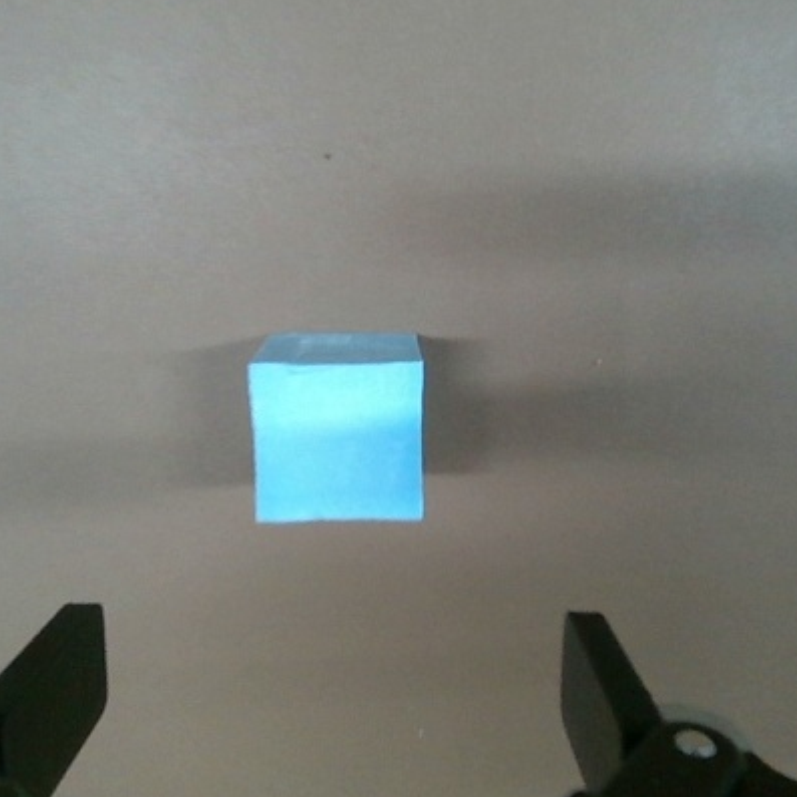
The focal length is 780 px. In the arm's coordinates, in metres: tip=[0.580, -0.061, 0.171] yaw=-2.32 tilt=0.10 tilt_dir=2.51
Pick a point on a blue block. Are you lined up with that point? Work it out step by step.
Blue block: pixel (336, 428)
Spot straight below the gripper: (350, 484)
Gap right in the image ≈ -0.004 m
Gap up in the image ≈ 0.021 m
Image right, in the arm's axes = (cos(yaw), sin(yaw)) = (cos(-2.32), sin(-2.32)) = (-0.681, -0.732)
Image up, in the arm's axes = (-sin(yaw), cos(yaw)) = (0.732, -0.681)
Move = gap right × image right + gap up × image up = -0.004 × (-0.681, -0.732) + 0.021 × (0.732, -0.681) = (0.018, -0.011) m
New position = tip + move = (0.580, -0.061) + (0.018, -0.011) = (0.598, -0.072) m
Length of the move = √(0.018² + (-0.011)²) = 0.021 m
Lined up (within 0.02 m)? 0.021 ≥ 0.02, so no
